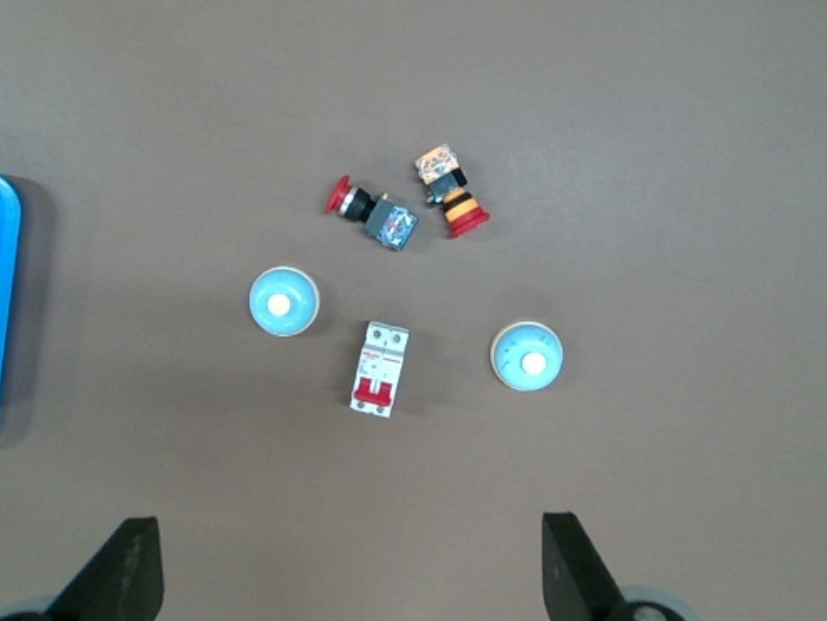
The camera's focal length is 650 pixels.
To center on the bell at column 528, row 357, the arm must translate right.
The axial distance from the jaws to the bell at column 528, row 357 is 393 mm.
